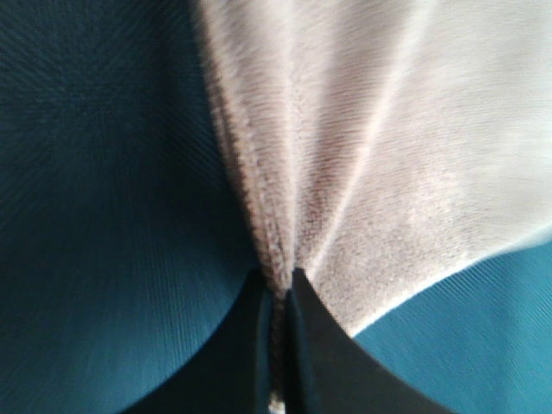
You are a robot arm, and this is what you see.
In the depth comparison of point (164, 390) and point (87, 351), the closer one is point (164, 390).
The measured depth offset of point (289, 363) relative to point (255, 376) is 2.0 centimeters.
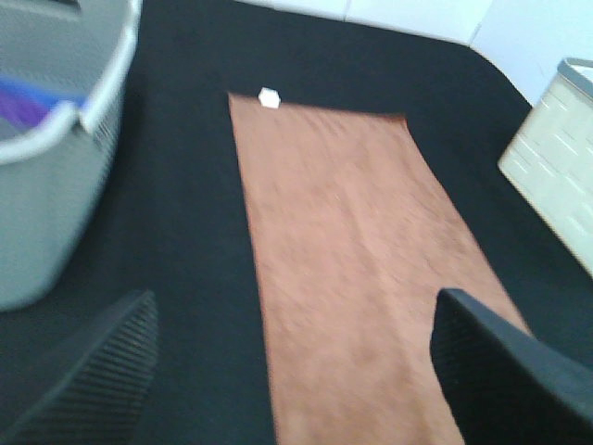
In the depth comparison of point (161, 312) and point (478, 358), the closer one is point (478, 358).
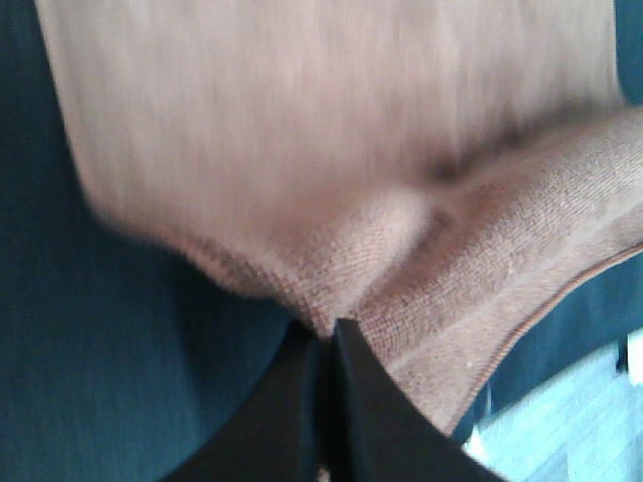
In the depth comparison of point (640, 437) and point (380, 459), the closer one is point (380, 459).
